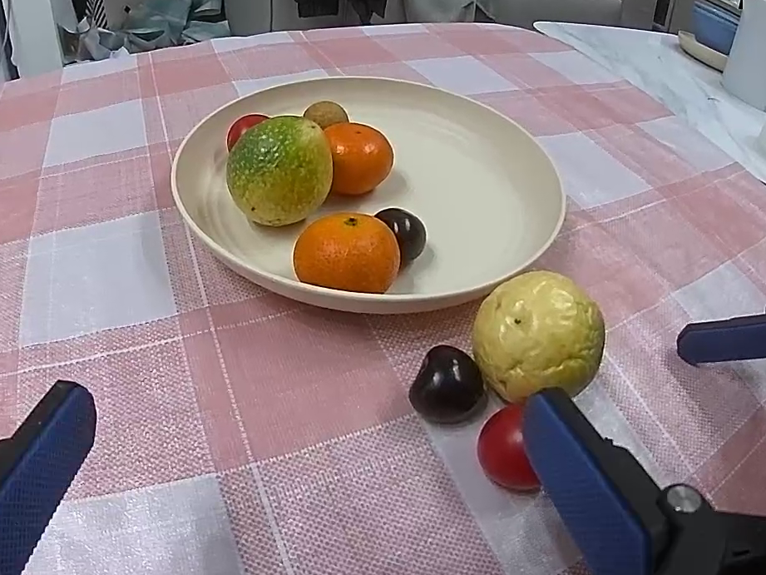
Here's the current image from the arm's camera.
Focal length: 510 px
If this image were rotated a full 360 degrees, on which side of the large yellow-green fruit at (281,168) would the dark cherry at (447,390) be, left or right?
right
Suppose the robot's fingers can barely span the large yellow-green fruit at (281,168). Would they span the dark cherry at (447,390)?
yes
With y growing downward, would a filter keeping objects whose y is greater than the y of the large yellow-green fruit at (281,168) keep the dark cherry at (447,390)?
yes
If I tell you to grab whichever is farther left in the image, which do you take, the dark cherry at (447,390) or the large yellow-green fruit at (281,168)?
the large yellow-green fruit
